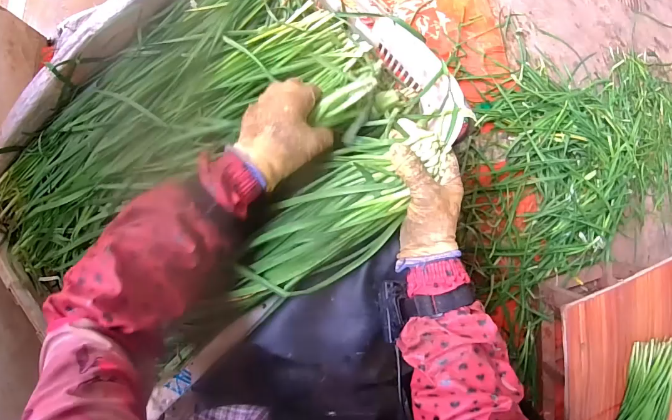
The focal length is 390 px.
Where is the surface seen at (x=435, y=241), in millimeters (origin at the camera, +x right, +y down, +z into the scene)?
(92, 30, 347)

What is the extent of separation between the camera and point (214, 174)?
1.081 ft

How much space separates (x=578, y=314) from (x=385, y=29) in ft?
1.766

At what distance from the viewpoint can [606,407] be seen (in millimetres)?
542

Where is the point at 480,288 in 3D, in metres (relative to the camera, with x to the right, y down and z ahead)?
(0.321, 0.177, 0.804)

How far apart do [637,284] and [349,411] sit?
0.568 metres

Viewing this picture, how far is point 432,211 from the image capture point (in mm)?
346

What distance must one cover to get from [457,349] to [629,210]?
0.898 meters

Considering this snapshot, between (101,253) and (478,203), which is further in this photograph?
(478,203)

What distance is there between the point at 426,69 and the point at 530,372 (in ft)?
2.602

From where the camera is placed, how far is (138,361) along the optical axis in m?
0.277

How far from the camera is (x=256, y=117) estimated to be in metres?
0.371

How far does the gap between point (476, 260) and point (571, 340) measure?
0.296 meters

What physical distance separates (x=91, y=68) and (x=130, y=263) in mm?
367

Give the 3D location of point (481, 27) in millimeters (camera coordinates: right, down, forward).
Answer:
(348, -456, 823)

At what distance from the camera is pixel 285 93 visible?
1.207ft

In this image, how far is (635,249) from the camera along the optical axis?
34.15 inches

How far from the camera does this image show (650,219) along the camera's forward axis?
0.884m

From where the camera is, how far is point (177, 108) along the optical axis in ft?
1.466
